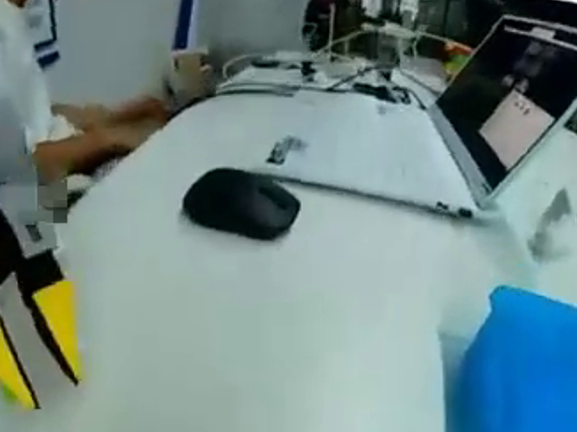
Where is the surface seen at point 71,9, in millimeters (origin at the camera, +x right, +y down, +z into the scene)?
(-1122, -1230, 1594)

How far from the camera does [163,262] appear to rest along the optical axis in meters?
0.268

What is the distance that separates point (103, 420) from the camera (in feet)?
0.519

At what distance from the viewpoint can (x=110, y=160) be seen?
579mm

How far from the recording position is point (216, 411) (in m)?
0.174

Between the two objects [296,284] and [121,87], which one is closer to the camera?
[296,284]

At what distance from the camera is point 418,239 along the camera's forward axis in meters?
0.328

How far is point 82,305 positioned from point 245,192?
155 mm

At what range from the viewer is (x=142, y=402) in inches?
6.77

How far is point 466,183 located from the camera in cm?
40.1

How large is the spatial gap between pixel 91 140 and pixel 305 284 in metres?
0.471

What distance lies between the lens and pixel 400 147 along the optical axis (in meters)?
0.486

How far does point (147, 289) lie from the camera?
0.244 meters

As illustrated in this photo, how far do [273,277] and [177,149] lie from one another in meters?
0.248

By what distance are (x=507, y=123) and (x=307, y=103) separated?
33.7 centimetres

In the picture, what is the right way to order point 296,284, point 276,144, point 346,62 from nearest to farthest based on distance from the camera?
point 296,284 → point 276,144 → point 346,62

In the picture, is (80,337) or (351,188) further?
(351,188)

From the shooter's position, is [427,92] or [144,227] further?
[427,92]

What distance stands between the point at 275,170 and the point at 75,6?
2.058 metres

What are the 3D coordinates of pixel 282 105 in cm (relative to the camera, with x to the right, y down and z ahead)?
(-0.7, -18.5, 60.4)

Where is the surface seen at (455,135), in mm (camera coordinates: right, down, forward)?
(237, -124, 491)

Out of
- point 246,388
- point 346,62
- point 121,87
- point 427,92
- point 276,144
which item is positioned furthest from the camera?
point 121,87

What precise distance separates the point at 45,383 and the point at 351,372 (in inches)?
7.33
